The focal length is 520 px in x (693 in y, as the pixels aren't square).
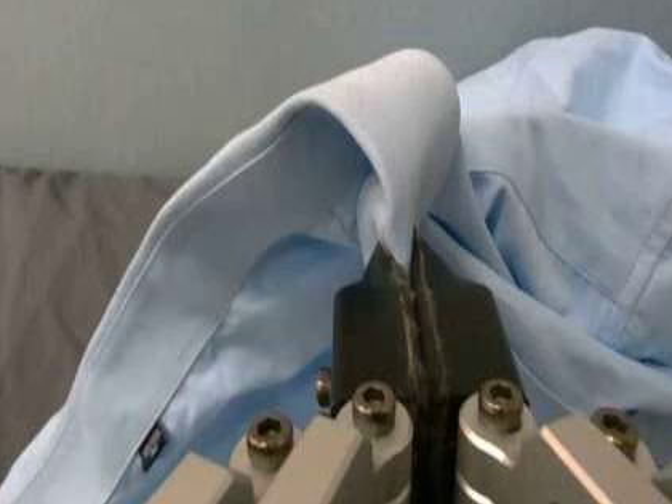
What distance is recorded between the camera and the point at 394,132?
13.7 centimetres

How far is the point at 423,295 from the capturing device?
12.3 centimetres

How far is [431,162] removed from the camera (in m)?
0.148

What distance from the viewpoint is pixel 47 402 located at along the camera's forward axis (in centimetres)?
37.5
